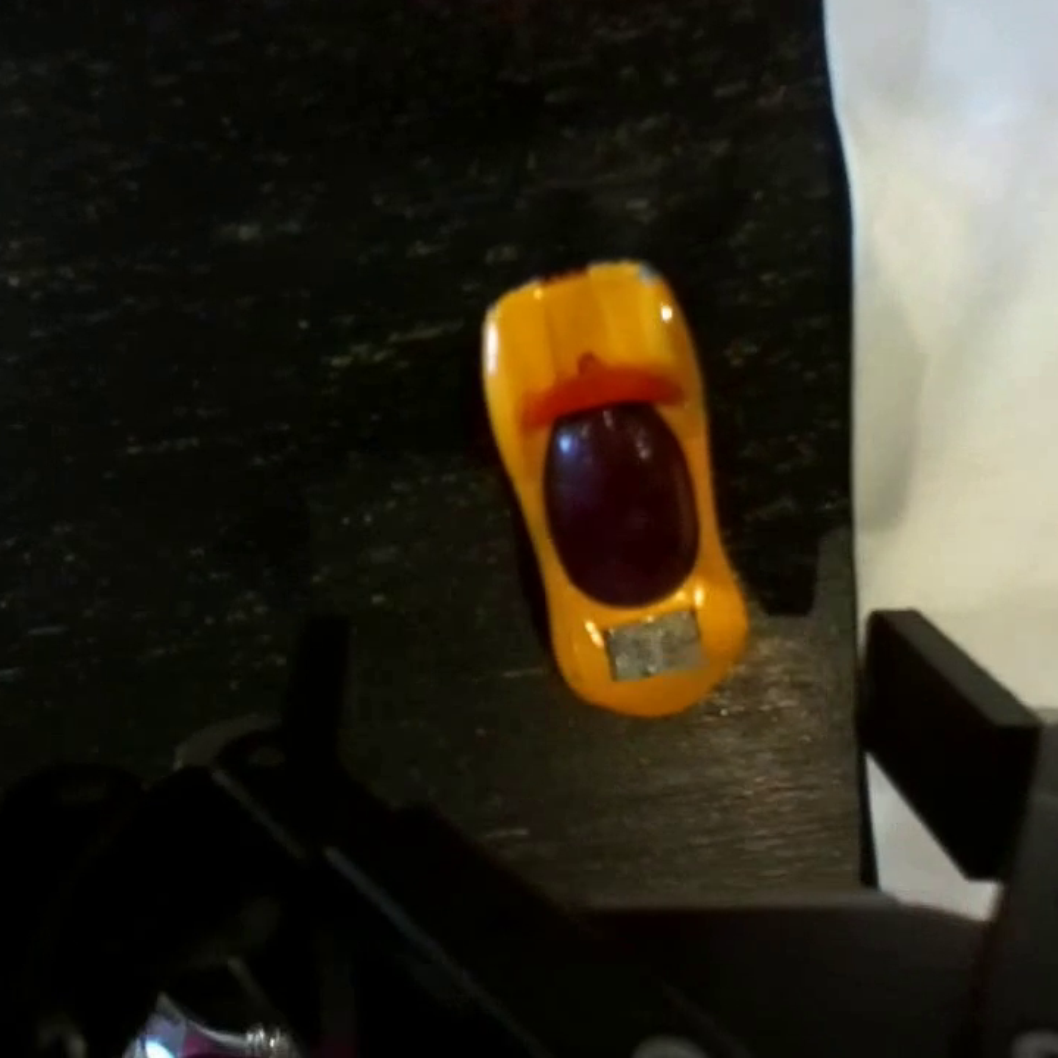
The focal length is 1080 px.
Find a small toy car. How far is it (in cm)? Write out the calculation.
Position in the image: (619, 504)
Edges: (564, 275), (673, 711)
Apparent span = sqrt((673 - 564)^2 + (711 - 275)^2) = 449 px
Real span ≈ 7.0 cm
Distance = focal length * real span / apparent span = 1080 * 7.0 / 449 = 16.8 cm
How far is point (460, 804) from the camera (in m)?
0.194
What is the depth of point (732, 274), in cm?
16.5
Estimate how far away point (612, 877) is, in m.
0.199
